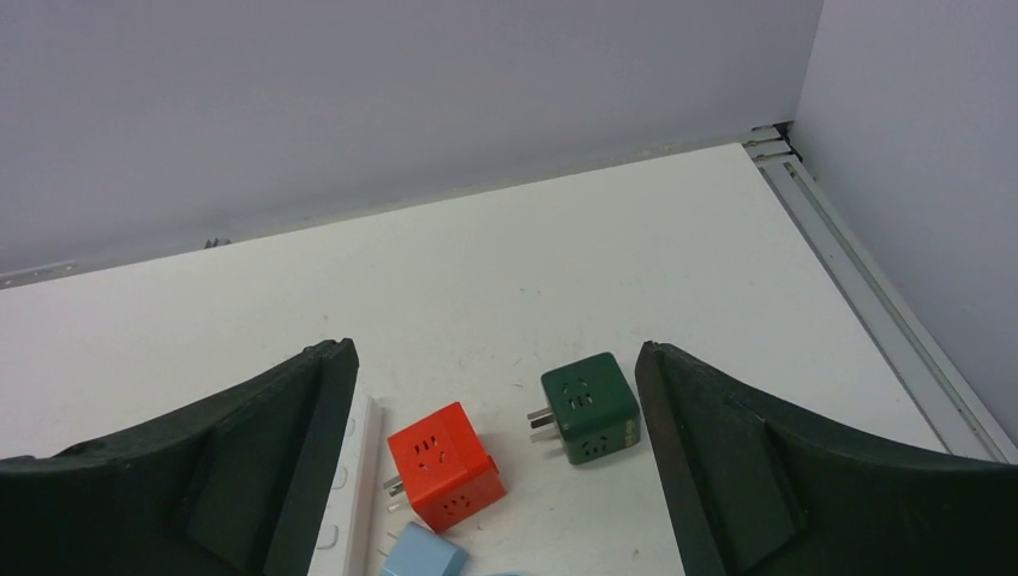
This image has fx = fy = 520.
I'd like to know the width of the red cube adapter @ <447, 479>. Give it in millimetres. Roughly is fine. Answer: 59 millimetres
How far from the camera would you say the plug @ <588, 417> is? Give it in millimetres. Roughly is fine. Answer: 357 millimetres
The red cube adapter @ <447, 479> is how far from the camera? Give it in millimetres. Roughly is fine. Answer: 345 millimetres
